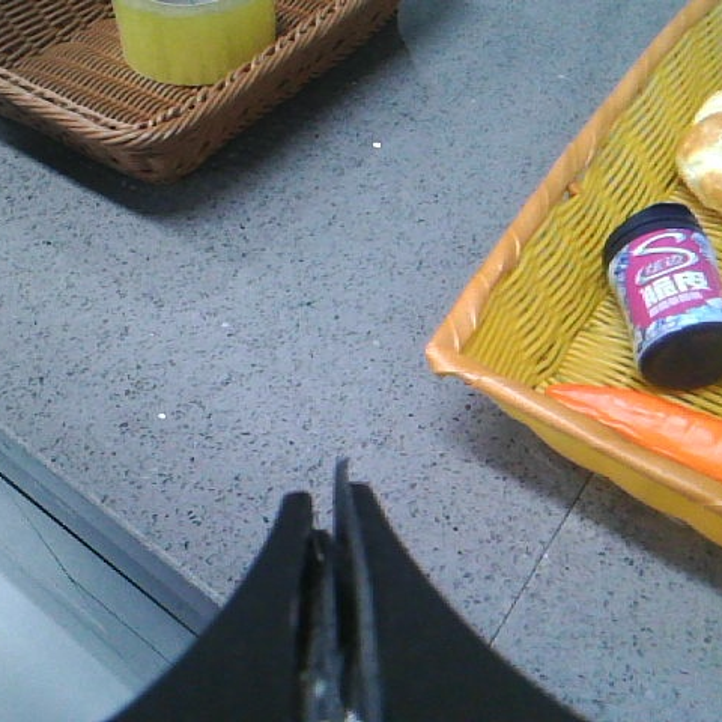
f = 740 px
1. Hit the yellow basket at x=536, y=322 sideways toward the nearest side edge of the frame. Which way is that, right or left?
right
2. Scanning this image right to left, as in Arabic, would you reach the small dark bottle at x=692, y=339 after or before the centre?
before
